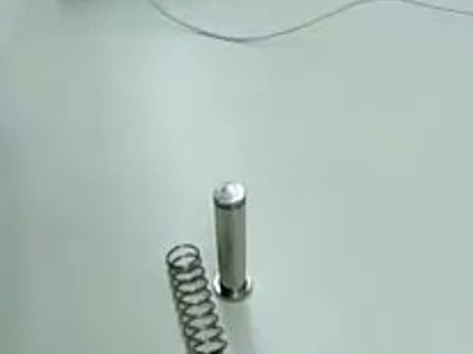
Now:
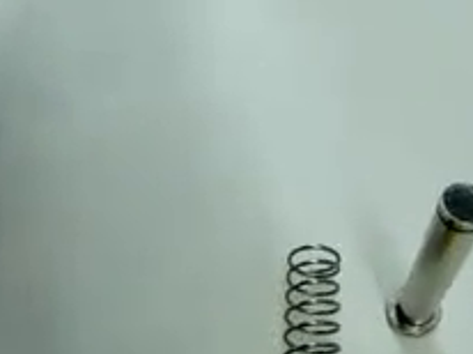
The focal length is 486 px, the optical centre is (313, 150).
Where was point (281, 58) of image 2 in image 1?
[167, 119]
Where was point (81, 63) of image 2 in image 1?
[26, 118]
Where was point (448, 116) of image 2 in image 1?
[281, 158]
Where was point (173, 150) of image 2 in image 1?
[84, 178]
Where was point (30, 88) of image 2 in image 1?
out of view
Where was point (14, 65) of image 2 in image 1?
out of view
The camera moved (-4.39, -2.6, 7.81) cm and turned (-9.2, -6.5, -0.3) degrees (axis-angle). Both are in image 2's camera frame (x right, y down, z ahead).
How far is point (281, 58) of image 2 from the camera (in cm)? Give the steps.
In image 1: (167, 119)
Lens distortion: too large to triangulate
Depth by eye ≈ 22.4 cm
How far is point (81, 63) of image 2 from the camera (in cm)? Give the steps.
In image 1: (26, 118)
Lens distortion: too large to triangulate
Depth by eye ≈ 22.1 cm
